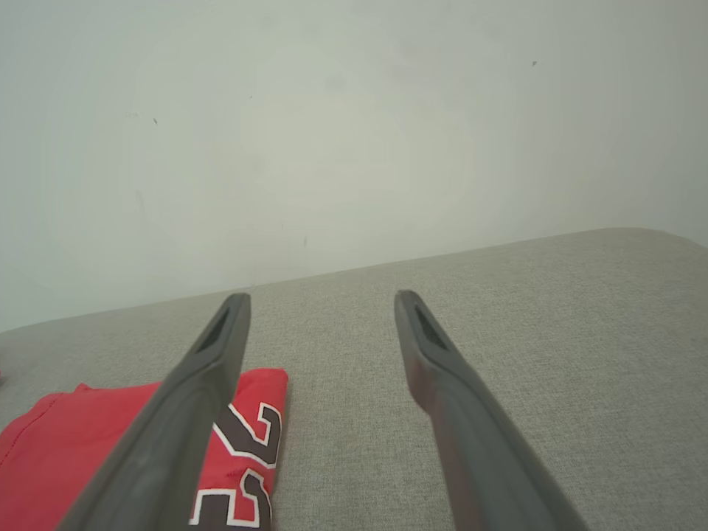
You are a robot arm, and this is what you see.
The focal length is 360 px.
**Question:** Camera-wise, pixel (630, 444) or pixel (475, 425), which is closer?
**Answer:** pixel (475, 425)

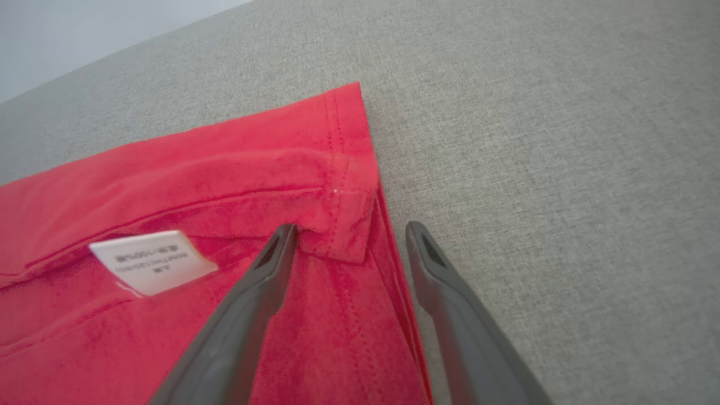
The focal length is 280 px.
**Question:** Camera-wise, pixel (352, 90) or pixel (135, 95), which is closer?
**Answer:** pixel (352, 90)

